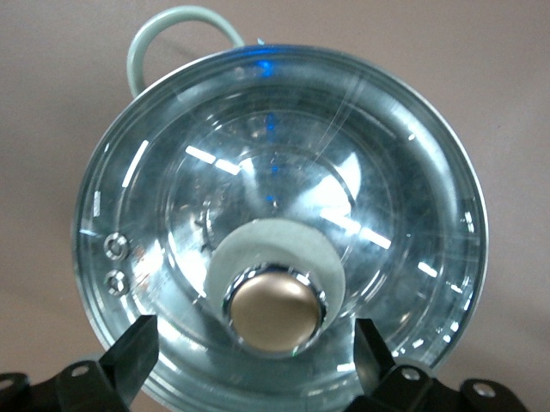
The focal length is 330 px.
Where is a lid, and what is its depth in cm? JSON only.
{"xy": [232, 135], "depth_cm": 22.0}
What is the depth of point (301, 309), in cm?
13.0
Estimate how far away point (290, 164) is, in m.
0.240
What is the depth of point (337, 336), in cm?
21.6
